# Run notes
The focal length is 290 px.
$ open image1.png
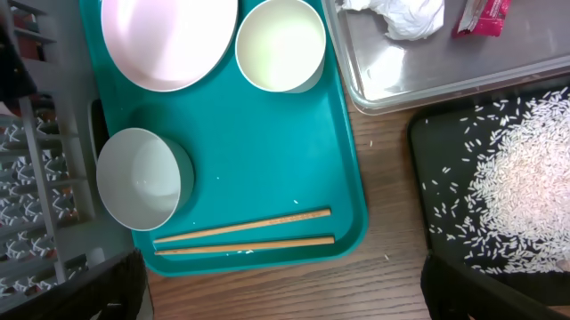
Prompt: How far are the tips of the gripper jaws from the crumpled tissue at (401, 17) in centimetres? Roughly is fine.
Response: Roughly 25 centimetres.

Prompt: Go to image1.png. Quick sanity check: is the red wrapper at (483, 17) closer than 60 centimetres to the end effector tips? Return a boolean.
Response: True

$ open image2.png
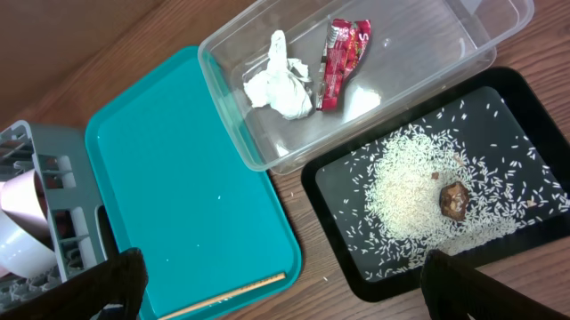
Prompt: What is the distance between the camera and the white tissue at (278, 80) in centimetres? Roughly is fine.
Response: I'd say 39 centimetres.

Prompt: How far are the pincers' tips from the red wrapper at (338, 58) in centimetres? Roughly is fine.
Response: 34 centimetres from the fingertips.

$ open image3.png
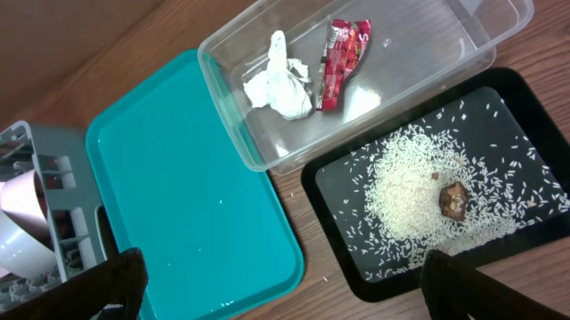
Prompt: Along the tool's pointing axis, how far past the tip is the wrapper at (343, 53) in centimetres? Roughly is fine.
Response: 33 centimetres or so.

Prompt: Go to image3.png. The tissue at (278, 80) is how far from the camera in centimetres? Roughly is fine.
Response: About 39 centimetres from the camera.

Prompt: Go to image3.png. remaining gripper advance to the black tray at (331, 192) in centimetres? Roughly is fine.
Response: Roughly 27 centimetres ahead of the tips.

